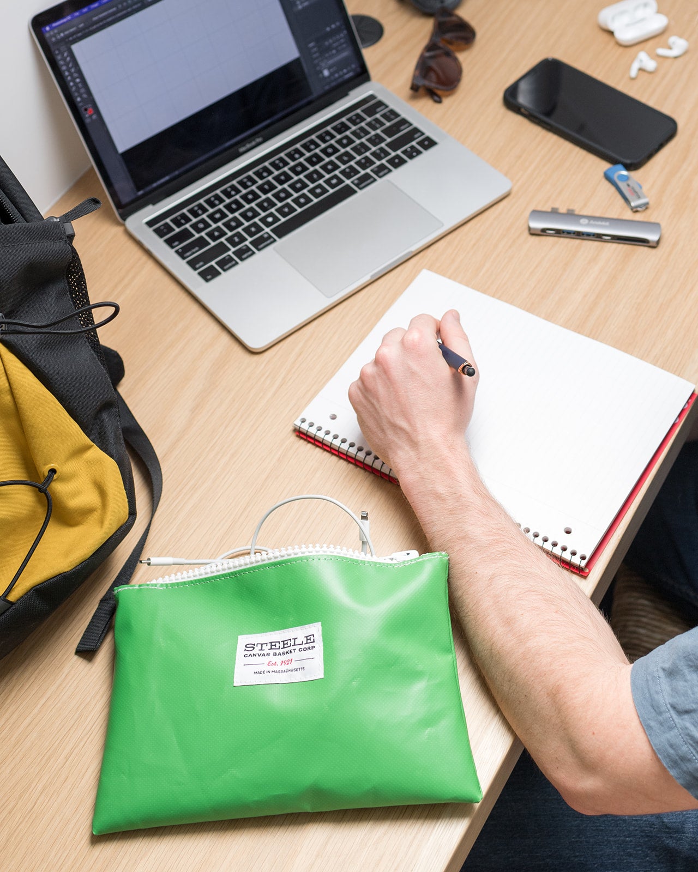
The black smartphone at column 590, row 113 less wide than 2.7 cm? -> no
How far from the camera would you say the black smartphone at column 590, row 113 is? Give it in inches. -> The black smartphone at column 590, row 113 sits about 43.8 in away.
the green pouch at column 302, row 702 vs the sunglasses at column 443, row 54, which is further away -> I think the sunglasses.
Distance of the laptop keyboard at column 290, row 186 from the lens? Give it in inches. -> The camera is 42.0 in from the laptop keyboard at column 290, row 186.
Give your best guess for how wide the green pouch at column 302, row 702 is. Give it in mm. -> 238 mm wide.
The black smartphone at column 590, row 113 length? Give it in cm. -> 15.3 cm end to end.
